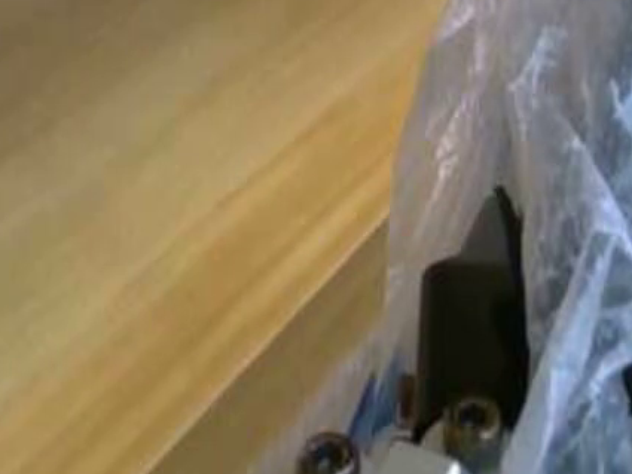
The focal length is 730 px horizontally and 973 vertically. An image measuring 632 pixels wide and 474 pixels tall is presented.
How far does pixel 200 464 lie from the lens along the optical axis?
346 mm

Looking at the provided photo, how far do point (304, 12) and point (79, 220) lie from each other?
0.163m

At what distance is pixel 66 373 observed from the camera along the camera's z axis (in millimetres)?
339

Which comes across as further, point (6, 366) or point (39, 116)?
point (39, 116)

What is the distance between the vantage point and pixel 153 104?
415mm

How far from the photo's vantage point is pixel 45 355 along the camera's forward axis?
34.3 cm

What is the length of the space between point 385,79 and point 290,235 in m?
0.104

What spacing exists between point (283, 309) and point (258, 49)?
13.6 cm

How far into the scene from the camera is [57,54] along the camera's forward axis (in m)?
0.429

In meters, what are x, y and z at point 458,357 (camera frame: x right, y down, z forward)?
(0.022, 0.014, 0.108)

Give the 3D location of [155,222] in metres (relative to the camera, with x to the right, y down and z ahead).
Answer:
(-0.076, -0.005, 0.379)

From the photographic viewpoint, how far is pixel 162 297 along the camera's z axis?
0.359 metres

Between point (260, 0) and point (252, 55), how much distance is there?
0.121 ft

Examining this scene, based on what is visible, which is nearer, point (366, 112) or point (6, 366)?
point (6, 366)

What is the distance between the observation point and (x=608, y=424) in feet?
0.310

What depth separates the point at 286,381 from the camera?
373mm

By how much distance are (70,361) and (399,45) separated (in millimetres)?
229

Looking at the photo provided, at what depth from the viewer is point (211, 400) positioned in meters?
0.335

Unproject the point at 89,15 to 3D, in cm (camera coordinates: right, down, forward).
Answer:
(-12.4, -9.4, 44.4)

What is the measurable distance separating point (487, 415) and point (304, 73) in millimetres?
347
